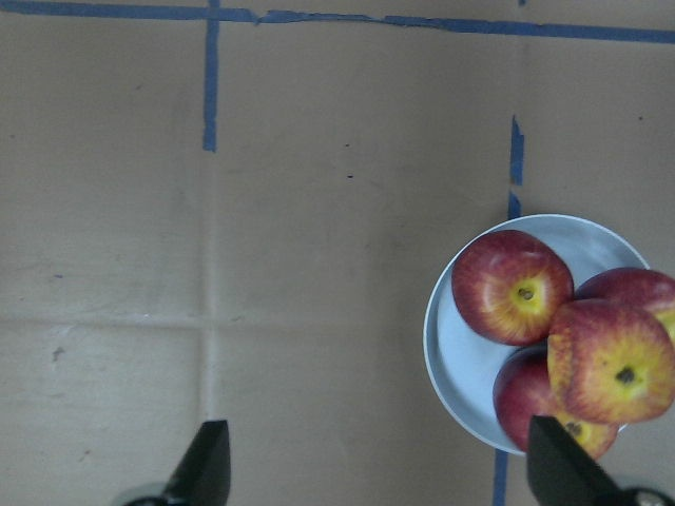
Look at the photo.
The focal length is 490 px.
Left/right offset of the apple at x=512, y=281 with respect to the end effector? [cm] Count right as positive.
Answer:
9.7
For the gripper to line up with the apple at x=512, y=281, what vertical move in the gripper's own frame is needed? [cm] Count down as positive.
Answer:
-2.6
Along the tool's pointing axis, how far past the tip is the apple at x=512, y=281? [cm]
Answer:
15.3
